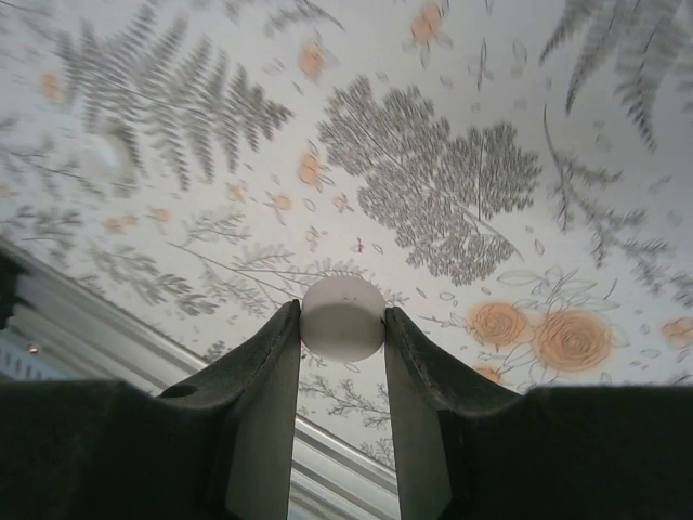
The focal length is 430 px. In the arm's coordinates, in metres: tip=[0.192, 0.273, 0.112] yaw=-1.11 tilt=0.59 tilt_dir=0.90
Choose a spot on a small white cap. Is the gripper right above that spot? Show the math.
Small white cap: at (342, 317)
Spot straight below the gripper: (343, 313)
Gap right in the image: about 0.003 m
Gap up in the image: about 0.003 m
Image right, in the arm's axes = (cos(yaw), sin(yaw)) = (cos(-1.11), sin(-1.11)) = (0.445, -0.896)
Image up, in the arm's axes = (-sin(yaw), cos(yaw)) = (0.896, 0.445)
Move = gap right * image right + gap up * image up = 0.003 * (0.445, -0.896) + 0.003 * (0.896, 0.445) = (0.004, -0.001) m
Target = tip + move = (0.192, 0.273) + (0.004, -0.001) = (0.196, 0.272) m
Length of the move = sqrt(0.004^2 + (-0.001)^2) = 0.004 m
Lined up (within 0.02 m)? 0.004 < 0.02, so yes
